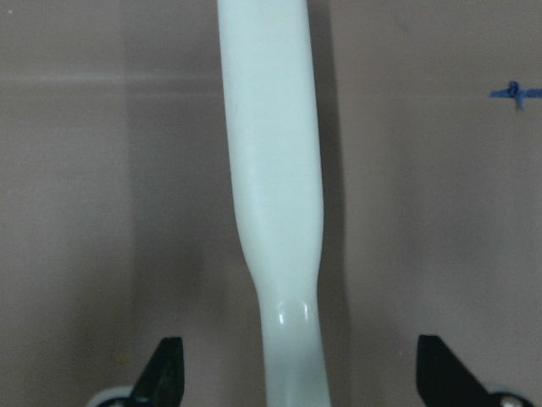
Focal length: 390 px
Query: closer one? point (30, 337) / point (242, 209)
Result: Point (242, 209) sits closer.
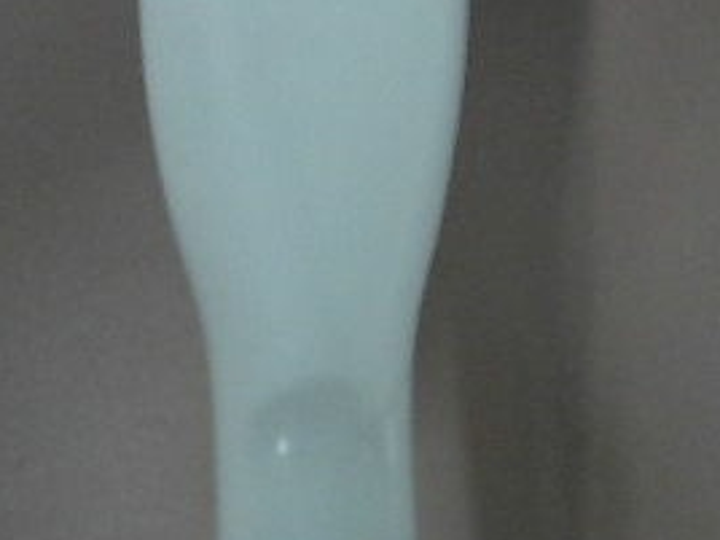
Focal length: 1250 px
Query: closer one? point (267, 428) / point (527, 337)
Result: Point (267, 428) sits closer.
